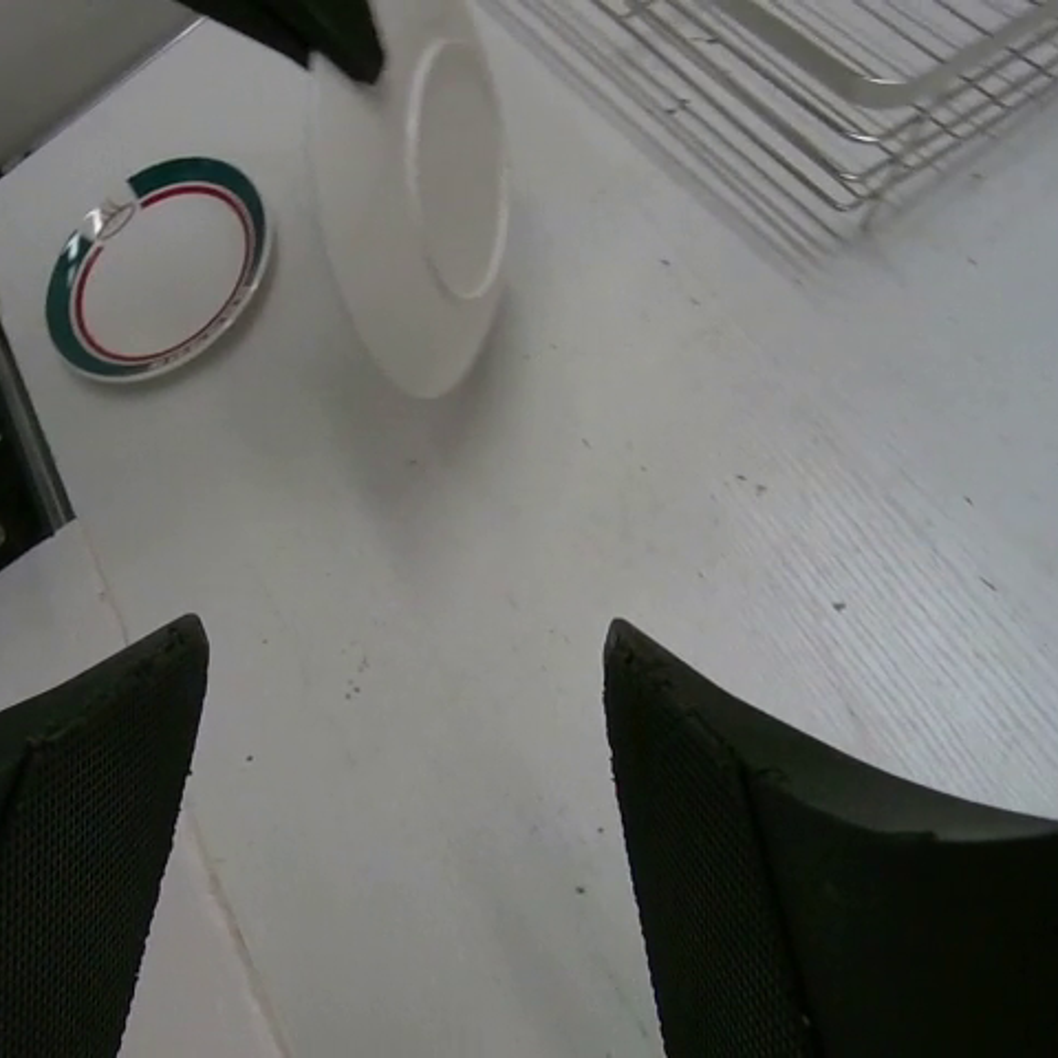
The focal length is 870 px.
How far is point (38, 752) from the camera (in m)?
0.088
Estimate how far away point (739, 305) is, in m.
0.460
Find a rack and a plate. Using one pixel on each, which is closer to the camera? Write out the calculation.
Rack: pixel (814, 109), depth ≈ 48.2 cm
Plate: pixel (162, 265), depth ≈ 60.6 cm
Comparison: 48.2 < 60.6
Answer: rack
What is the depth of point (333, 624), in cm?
47.7
